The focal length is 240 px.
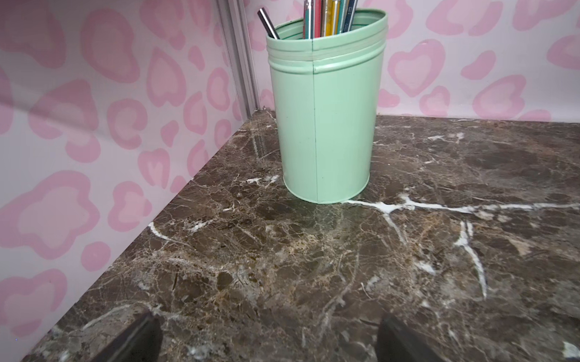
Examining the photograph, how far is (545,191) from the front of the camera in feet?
0.855

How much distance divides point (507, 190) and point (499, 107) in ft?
0.603

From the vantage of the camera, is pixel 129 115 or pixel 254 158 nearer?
pixel 129 115

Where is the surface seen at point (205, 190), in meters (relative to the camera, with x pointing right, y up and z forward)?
(-0.115, -0.013, 0.316)

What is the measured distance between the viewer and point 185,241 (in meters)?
0.256

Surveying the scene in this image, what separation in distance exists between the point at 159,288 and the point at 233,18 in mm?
410

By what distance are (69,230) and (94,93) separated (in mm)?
146

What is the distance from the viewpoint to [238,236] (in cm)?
25.3

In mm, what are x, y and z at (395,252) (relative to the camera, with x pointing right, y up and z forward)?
(93, -60, 224)

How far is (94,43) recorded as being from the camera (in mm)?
244

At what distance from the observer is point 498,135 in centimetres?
33.4

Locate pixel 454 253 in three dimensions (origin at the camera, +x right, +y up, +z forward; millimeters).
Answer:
(138, -59, 218)

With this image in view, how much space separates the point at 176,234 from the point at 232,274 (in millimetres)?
90

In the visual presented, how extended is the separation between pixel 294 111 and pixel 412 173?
0.168 meters

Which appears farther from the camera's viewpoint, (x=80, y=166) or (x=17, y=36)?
(x=80, y=166)

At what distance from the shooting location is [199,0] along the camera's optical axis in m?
0.368

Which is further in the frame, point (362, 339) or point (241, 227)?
point (241, 227)

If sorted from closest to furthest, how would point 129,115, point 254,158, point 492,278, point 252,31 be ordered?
point 492,278
point 129,115
point 254,158
point 252,31

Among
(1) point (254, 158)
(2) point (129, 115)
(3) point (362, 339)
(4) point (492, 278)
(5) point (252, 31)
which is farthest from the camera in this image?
(5) point (252, 31)

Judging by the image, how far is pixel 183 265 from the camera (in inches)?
9.12

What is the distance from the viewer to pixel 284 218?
266mm

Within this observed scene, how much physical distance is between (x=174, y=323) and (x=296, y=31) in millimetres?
287

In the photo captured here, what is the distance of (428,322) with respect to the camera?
18.0cm
